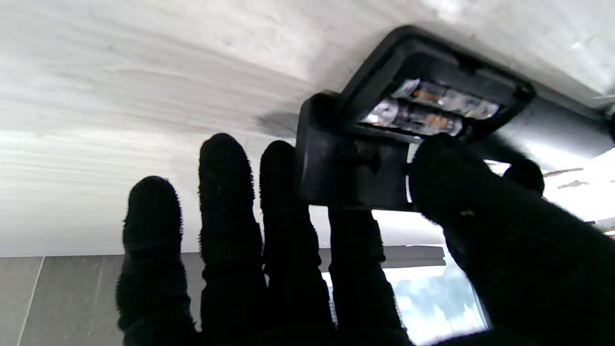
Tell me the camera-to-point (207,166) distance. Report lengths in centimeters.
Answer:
7.6
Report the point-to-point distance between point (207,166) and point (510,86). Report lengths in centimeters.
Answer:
9.9
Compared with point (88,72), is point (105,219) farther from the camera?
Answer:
yes
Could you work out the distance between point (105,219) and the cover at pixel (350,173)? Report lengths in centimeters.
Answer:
20.3
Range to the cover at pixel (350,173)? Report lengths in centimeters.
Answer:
8.6
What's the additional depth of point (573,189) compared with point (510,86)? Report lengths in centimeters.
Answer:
17.6
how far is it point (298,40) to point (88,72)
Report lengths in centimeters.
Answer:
5.8
